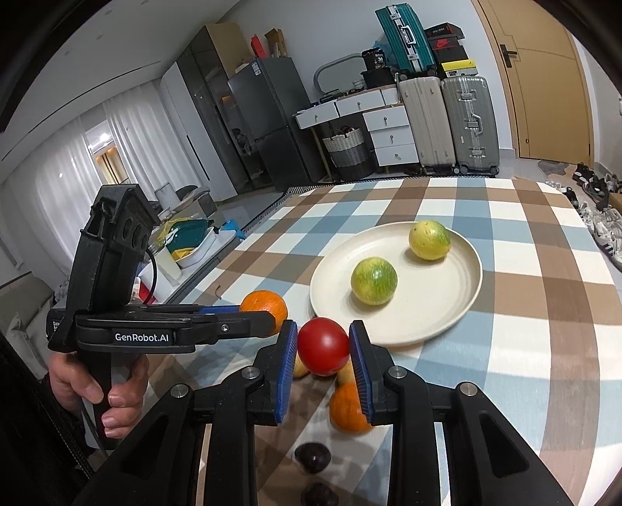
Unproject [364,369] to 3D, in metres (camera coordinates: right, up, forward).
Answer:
(0.016, -0.037, 0.082)

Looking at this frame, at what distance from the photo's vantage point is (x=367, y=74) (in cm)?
134.9

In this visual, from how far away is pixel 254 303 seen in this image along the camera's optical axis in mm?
186

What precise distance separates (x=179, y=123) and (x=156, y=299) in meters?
3.35

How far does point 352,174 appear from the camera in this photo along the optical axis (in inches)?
78.30

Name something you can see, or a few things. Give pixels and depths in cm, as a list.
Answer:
- plate (435, 304): 22.6 cm
- orange (262, 304): 18.6 cm
- red tomato (324, 345): 11.6 cm

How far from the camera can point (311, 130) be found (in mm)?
2074

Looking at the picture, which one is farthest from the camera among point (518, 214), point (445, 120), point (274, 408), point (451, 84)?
point (445, 120)

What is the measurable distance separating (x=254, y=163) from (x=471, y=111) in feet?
7.91

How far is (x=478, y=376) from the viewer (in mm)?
154

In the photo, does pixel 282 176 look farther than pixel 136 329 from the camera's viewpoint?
Yes

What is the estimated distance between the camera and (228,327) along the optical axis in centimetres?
15.1

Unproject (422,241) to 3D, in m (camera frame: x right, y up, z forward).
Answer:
(0.115, 0.033, 0.257)

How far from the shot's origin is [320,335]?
0.390ft

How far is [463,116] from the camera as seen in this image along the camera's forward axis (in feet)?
3.84

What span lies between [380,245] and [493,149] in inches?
64.31

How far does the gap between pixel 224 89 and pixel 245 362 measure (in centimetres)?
296.0

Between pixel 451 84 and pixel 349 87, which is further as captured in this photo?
pixel 349 87
